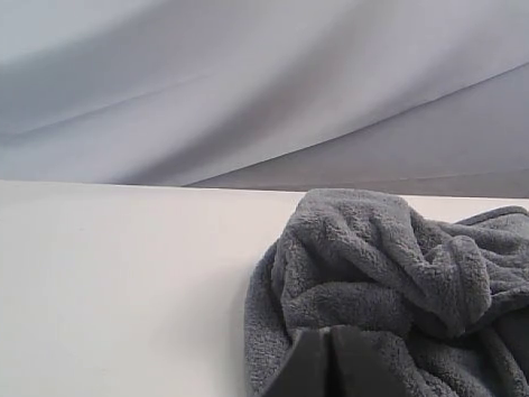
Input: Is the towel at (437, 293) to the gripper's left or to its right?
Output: right
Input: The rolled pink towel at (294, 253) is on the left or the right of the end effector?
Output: There isn't a rolled pink towel in this view.
